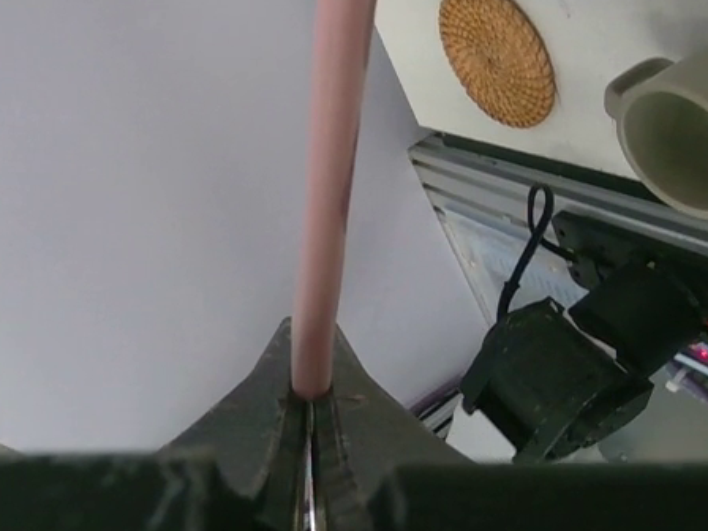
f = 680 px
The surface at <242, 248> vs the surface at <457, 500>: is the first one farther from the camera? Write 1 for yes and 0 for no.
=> 1
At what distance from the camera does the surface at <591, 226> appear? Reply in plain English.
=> Its depth is about 48.5 centimeters.
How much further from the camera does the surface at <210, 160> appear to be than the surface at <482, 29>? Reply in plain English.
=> Roughly 17.0 centimeters farther from the camera.
